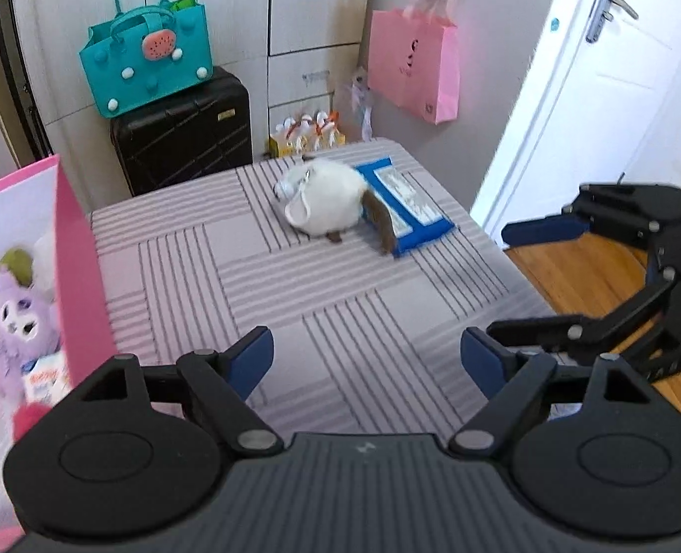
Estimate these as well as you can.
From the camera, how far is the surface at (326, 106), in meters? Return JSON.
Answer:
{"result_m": 1.235}
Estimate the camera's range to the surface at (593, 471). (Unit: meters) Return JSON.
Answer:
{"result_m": 0.043}
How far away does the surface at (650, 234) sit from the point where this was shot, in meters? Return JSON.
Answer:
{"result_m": 0.154}
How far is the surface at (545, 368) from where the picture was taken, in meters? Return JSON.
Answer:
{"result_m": 0.089}
